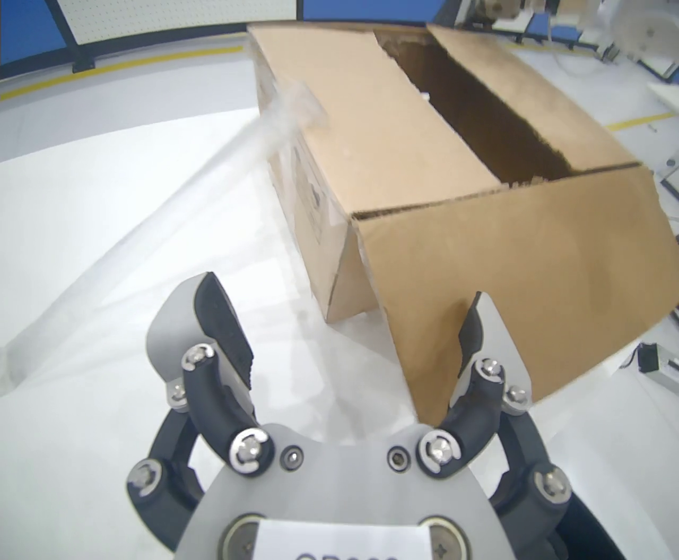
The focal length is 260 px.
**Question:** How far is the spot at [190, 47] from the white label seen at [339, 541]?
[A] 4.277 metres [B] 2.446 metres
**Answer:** [B]

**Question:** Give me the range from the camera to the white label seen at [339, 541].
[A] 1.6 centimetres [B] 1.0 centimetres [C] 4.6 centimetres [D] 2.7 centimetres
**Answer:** [C]

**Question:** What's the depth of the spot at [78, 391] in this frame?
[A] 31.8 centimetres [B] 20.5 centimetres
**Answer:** [B]

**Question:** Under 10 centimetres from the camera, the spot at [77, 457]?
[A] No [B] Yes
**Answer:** [A]

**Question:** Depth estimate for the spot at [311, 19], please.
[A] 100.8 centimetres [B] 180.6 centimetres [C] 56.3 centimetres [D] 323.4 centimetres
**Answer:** [B]

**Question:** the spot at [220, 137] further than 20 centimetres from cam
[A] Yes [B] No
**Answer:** [A]

